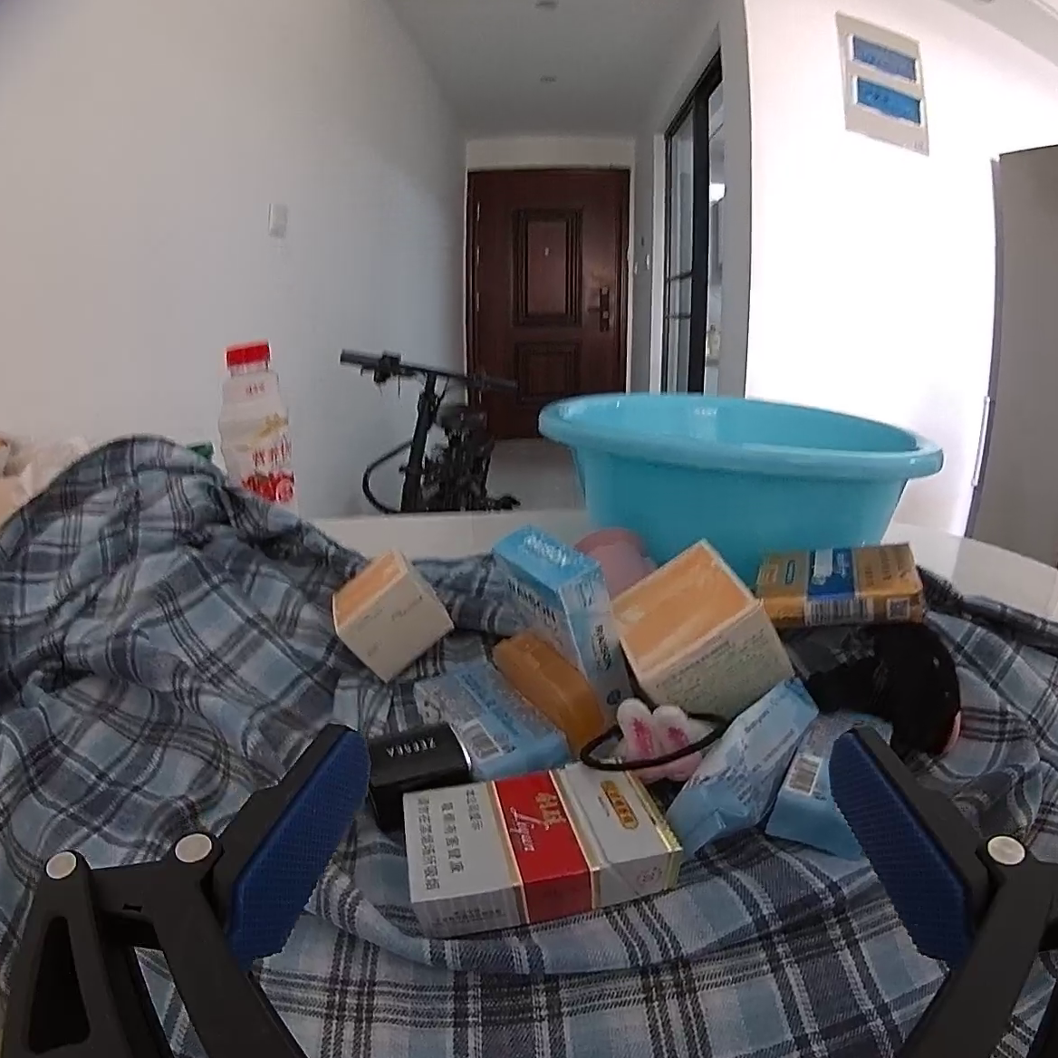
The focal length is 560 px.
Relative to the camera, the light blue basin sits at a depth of 29 centimetres.
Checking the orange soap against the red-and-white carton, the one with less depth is the red-and-white carton.
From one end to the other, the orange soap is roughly 6 centimetres.
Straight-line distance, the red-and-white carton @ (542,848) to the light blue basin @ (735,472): 21 centimetres.
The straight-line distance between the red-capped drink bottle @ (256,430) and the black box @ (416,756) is 34 centimetres.
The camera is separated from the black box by 20 centimetres.
